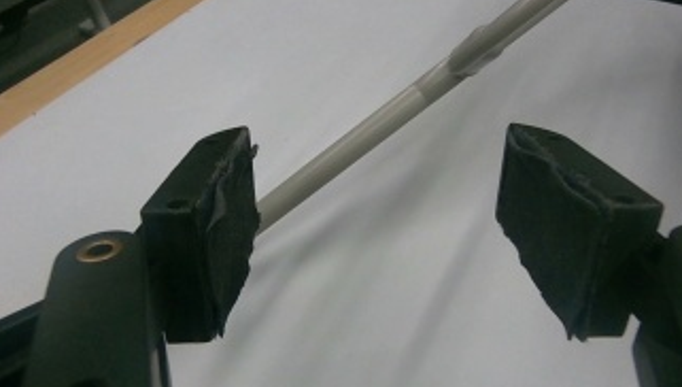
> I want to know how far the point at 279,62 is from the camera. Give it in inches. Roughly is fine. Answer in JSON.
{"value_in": 17}
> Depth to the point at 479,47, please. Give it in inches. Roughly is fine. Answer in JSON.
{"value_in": 9}
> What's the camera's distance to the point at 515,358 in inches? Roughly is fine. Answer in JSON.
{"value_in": 9}
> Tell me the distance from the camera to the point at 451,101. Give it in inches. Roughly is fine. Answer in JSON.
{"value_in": 15}
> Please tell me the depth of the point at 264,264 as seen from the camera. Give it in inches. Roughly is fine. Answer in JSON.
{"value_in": 12}
